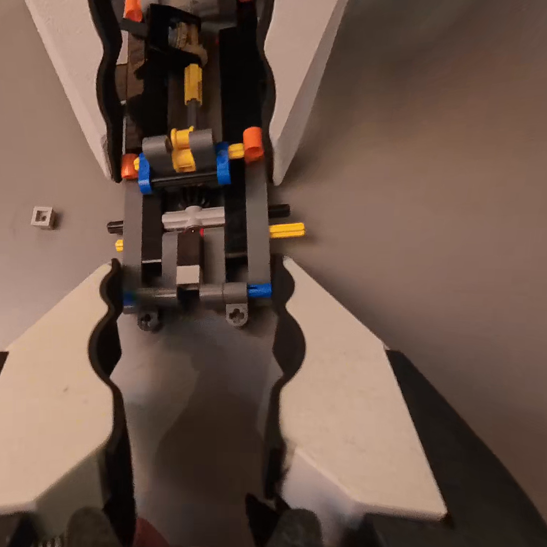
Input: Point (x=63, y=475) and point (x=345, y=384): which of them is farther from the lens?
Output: point (x=345, y=384)
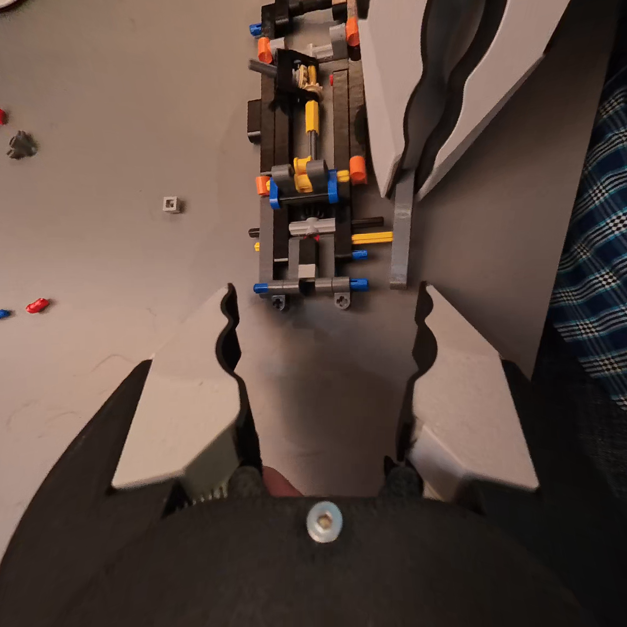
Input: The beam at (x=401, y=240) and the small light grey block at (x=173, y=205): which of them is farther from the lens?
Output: the small light grey block
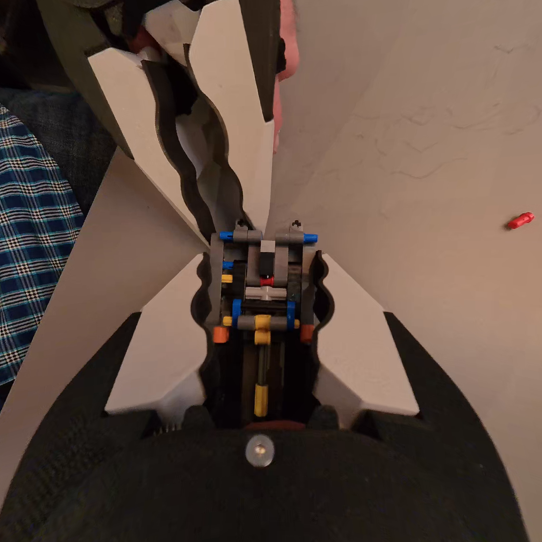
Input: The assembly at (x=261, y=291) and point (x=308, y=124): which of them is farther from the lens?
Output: point (x=308, y=124)
